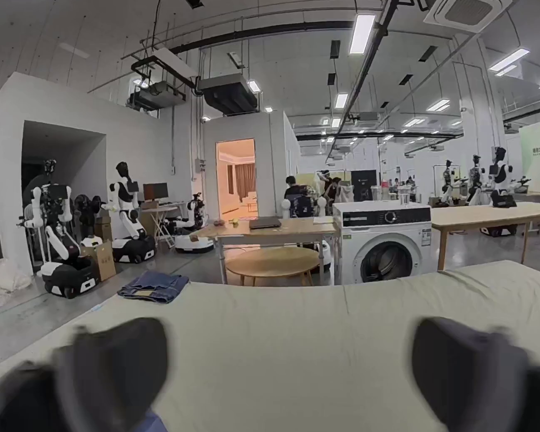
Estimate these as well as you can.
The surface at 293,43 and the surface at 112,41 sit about 16.4 ft from each other.
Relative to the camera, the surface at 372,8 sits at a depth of 9.1 ft.
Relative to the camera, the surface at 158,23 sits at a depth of 13.4 ft.
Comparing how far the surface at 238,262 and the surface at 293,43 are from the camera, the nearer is the surface at 238,262.
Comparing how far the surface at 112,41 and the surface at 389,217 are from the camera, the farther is the surface at 112,41.
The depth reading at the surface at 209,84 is 15.7 ft.
